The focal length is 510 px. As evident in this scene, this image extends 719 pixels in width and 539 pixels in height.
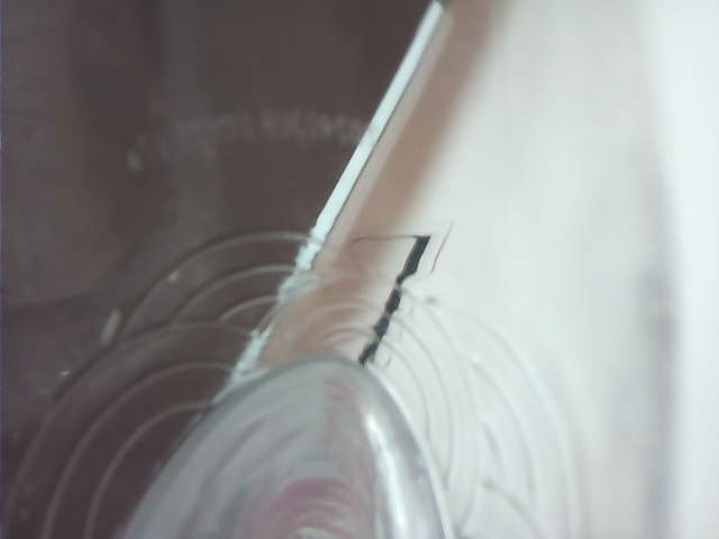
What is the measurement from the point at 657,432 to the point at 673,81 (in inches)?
7.42

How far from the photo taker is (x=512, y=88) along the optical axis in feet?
1.241

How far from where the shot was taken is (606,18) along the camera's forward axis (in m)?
0.343

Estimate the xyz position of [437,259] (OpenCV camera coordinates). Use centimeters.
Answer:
(4.5, -0.7, 33.2)

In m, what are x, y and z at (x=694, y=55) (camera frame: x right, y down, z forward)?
(0.172, -0.114, 0.270)

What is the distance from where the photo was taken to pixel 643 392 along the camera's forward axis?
0.658 ft

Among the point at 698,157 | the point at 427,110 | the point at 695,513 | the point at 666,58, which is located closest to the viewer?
the point at 695,513

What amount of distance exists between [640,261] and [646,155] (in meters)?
0.064

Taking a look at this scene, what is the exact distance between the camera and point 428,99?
46.4 centimetres

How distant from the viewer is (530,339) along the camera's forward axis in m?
0.249

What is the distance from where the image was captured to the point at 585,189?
10.88 inches

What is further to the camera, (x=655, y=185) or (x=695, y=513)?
(x=655, y=185)

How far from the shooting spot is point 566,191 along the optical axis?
11.22 inches

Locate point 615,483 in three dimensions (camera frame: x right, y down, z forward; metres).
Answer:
(0.091, 0.079, 0.190)

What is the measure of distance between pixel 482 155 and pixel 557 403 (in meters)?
0.196

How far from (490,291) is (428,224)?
0.300ft

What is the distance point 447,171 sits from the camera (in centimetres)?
38.2

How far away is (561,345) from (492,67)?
0.883ft

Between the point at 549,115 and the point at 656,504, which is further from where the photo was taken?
the point at 549,115

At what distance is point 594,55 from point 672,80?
2.78 inches

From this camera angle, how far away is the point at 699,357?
0.193m

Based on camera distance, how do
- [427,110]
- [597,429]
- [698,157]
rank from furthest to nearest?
[427,110] > [698,157] > [597,429]

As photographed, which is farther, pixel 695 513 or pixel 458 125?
pixel 458 125
